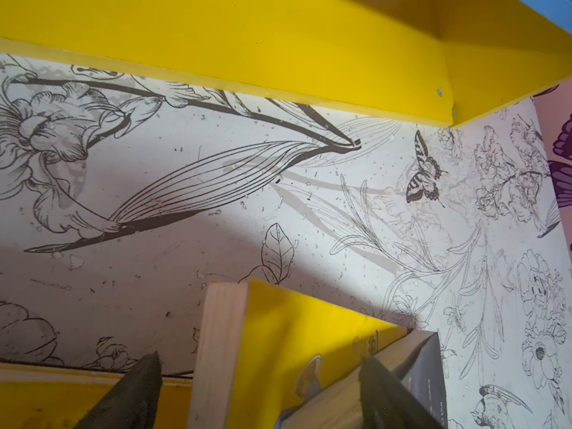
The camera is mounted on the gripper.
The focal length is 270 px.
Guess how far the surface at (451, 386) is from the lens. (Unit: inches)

It's roughly 11 in from the lens.

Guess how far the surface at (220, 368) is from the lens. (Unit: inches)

It's roughly 4 in from the lens.

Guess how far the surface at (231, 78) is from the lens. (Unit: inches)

It's roughly 8 in from the lens.

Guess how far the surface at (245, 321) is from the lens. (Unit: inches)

It's roughly 4 in from the lens.

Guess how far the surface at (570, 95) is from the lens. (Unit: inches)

It's roughly 22 in from the lens.

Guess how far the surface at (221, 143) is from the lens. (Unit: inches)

It's roughly 8 in from the lens.

